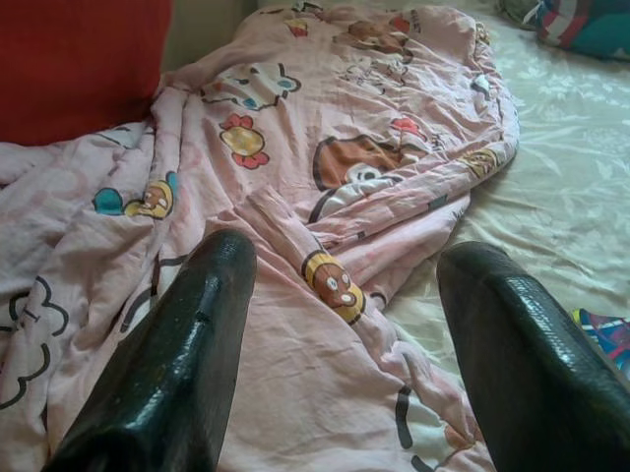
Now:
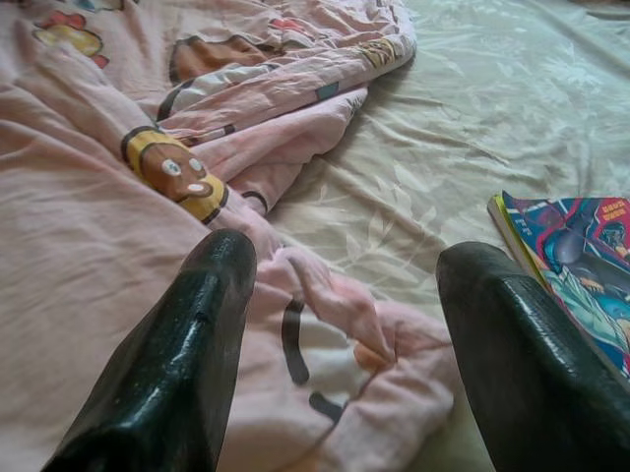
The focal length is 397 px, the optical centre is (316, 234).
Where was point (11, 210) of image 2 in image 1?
hidden
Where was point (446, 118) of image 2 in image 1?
[538, 223]
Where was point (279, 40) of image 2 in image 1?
[398, 141]
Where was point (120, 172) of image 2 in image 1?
[302, 287]
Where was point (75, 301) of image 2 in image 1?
[279, 375]
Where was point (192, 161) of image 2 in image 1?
[343, 276]
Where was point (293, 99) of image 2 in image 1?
[410, 211]
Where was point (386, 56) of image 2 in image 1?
[489, 166]
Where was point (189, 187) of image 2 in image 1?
[342, 297]
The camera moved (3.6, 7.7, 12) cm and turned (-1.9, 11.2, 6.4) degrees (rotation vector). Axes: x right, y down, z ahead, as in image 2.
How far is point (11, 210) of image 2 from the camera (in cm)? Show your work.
Same point in image 1: hidden, so can't triangulate
Depth ≈ 20.5 cm
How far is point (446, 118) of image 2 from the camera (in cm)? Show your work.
Same point in image 1: (538, 223)
Lens distortion: small
Without the rotation = (538, 223) rotated by (1.9, -11.2, -6.4) degrees = (443, 193)
Shift in y = 193 − 118 = 75 px
Pixels from centre = 193 − 234 = -41 px
Depth = (focal length × move down − pixels from centre × move ahead) / shift = (397 × 7.7 − (-41) × 12) / 75 = (3056.9 − (-492)) / 75 = 3548.9 / 75 = 47.3 cm
